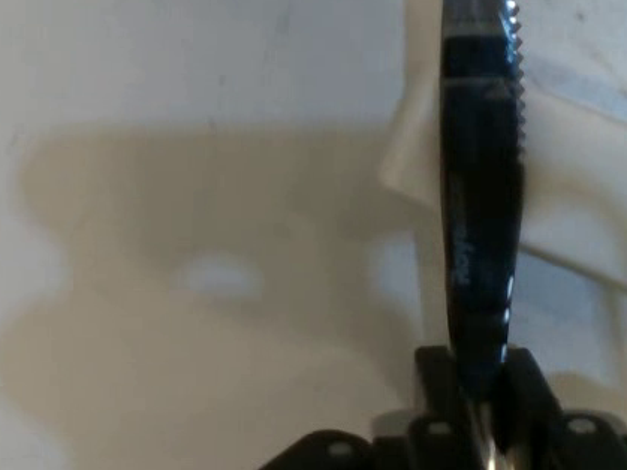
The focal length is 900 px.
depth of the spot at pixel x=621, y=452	0.127 m
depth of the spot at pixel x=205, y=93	0.210 m
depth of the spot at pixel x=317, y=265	0.211 m
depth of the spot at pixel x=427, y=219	0.208 m
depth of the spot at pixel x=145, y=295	0.216 m
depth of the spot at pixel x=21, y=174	0.216 m
